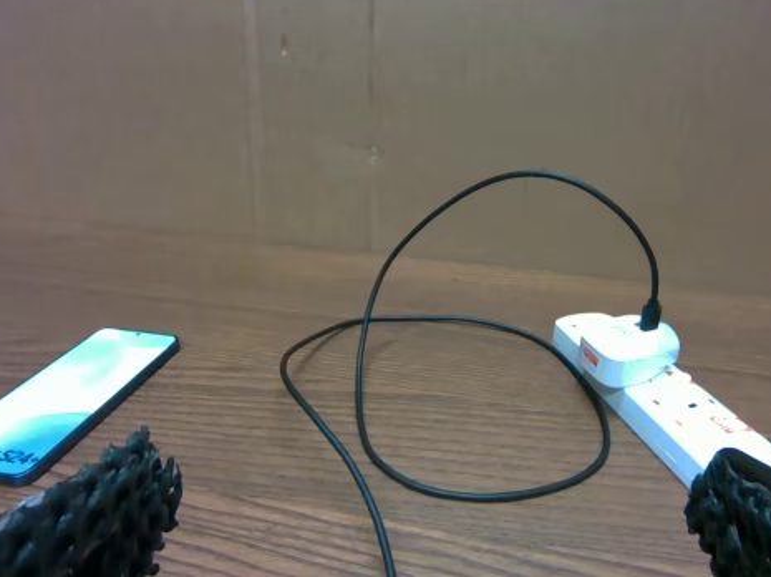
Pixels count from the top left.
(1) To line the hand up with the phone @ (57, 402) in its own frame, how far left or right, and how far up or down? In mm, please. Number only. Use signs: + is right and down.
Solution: [-272, 162]
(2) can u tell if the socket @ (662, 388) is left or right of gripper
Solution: right
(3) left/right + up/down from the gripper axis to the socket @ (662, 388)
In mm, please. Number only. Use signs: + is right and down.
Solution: [152, 160]
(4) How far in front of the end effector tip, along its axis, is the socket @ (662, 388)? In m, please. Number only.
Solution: 0.243
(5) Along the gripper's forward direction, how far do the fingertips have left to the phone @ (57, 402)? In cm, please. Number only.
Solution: 22.7
